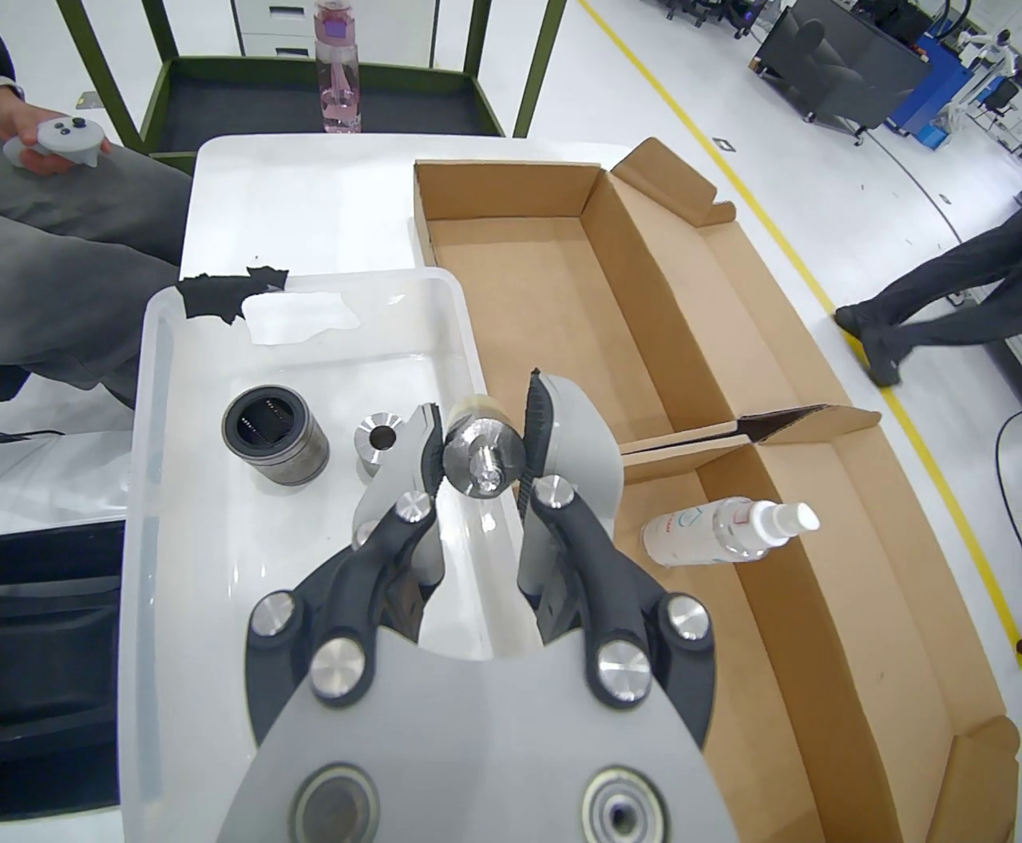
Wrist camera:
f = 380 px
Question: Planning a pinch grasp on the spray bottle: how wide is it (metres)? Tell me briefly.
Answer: Approximately 0.042 meters.

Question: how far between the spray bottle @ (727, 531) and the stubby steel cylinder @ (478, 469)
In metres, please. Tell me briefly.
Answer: About 0.198 meters, straight-line.

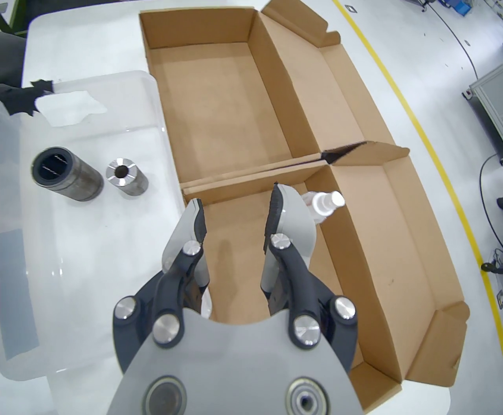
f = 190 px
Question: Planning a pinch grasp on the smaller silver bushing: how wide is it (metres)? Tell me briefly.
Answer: Approximately 0.036 meters.

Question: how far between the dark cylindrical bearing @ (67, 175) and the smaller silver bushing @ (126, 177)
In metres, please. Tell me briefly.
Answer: About 0.061 meters, straight-line.

